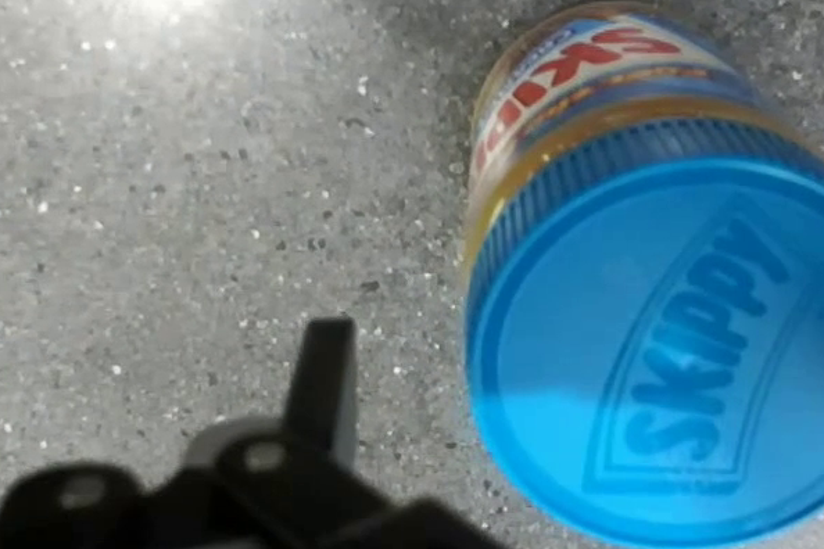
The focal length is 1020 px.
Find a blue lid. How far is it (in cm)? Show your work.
Position in the image: (694, 287)
Edges: (639, 546), (734, 124)
Apparent size = √((734 - 639)² + (546 - 124)²) = 433 px
True size ≈ 7.1 cm
Depth = focal length × true size / apparent size = 1020 × 7.1 / 433 = 16.7 cm
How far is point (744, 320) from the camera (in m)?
0.155
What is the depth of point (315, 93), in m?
0.277
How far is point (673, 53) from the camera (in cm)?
20.5
